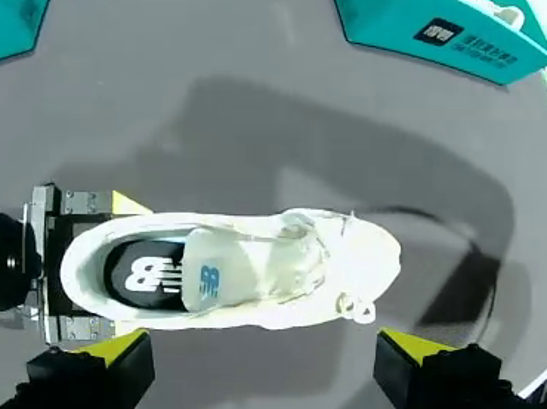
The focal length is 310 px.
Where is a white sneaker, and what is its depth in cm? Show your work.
Position in the image: (302, 266)
Edge pixels: (228, 215), (232, 326)
Span in pixels = √((232 − 228)² + (326 − 215)²) = 111 px
Actual span ≈ 7.9 cm
Distance from the camera = focal length × actual span ÷ span in pixels = 310 × 7.9 ÷ 111 = 22.1 cm
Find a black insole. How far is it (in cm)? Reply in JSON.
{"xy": [144, 267], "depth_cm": 24.1}
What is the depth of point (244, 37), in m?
0.32
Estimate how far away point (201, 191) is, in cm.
29.7
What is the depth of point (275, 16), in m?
0.33
